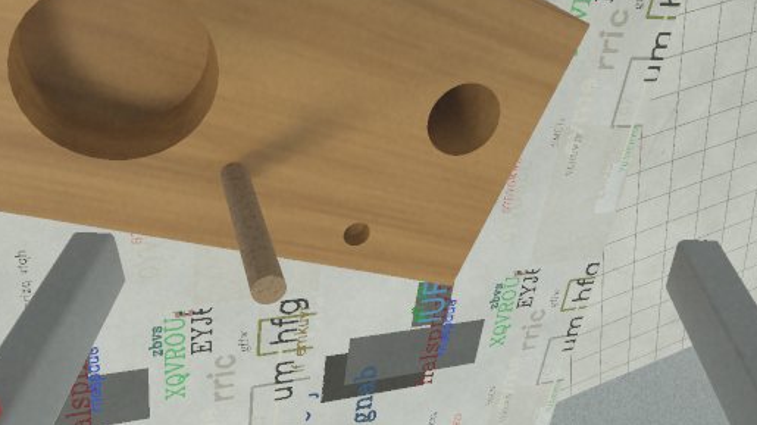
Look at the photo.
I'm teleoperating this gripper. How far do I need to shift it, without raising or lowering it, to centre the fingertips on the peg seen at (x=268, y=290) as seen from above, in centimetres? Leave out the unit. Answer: 2.6
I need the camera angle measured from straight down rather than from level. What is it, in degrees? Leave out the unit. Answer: 38
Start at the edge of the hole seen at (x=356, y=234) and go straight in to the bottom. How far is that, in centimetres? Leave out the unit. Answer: 0.5
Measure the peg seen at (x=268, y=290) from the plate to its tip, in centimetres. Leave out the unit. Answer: 4.5
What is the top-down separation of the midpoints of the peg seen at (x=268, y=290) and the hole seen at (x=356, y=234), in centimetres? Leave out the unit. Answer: 3.9
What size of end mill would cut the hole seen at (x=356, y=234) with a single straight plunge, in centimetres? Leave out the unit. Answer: 0.8
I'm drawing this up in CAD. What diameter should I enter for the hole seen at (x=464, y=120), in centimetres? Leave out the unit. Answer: 2.1
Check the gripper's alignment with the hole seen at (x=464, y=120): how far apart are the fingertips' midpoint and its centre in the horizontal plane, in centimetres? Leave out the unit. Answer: 4.5
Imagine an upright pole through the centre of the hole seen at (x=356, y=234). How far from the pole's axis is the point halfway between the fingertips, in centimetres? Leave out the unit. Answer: 4.5
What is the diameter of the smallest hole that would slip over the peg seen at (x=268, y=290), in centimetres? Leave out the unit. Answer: 0.7
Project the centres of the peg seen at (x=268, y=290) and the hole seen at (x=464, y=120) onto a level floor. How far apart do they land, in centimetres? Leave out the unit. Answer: 6.0
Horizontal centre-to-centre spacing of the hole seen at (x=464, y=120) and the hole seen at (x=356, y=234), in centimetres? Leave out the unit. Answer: 4.2
